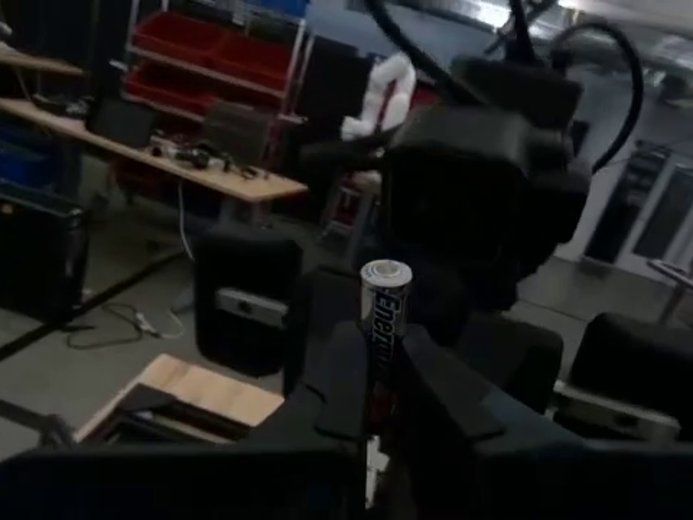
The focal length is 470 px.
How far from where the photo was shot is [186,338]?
2338 mm

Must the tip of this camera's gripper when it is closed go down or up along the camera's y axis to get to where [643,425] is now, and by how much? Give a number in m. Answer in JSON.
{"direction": "down", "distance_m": 0.033}

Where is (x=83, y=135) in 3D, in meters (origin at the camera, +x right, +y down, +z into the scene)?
(-1.433, -0.679, 2.493)

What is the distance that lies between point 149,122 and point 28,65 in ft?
3.761

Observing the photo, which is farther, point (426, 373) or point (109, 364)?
point (109, 364)

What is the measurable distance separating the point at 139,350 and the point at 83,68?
8.077ft

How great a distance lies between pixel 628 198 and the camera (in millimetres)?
4844

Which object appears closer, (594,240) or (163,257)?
(163,257)

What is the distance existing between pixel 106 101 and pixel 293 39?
1.445m

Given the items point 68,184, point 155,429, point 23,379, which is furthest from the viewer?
point 68,184

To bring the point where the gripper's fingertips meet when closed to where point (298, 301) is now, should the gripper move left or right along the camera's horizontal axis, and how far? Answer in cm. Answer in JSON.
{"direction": "left", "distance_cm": 2.5}

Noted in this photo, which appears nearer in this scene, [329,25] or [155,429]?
[155,429]

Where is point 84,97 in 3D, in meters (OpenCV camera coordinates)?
(-1.699, -1.052, 2.971)

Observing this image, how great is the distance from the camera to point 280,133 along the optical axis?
3433 millimetres

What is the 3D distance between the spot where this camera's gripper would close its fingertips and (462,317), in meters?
0.065

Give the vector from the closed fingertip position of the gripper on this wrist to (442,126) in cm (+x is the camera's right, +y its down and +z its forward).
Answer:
(2.6, -6.7, 5.4)

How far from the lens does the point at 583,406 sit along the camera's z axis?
6.14 inches

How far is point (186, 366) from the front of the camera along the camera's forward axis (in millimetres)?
756

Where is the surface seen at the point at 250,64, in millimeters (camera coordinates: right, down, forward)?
(-690, -1401, 3335)

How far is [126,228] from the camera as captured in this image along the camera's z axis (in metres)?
3.439

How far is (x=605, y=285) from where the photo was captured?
496.2cm

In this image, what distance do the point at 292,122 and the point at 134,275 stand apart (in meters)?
1.576

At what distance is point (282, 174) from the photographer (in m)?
3.550

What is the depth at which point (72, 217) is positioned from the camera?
202.8 cm

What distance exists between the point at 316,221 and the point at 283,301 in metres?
3.835

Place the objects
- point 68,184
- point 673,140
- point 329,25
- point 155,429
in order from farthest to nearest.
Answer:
point 673,140 → point 329,25 → point 68,184 → point 155,429

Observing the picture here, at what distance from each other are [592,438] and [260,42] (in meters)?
3.642
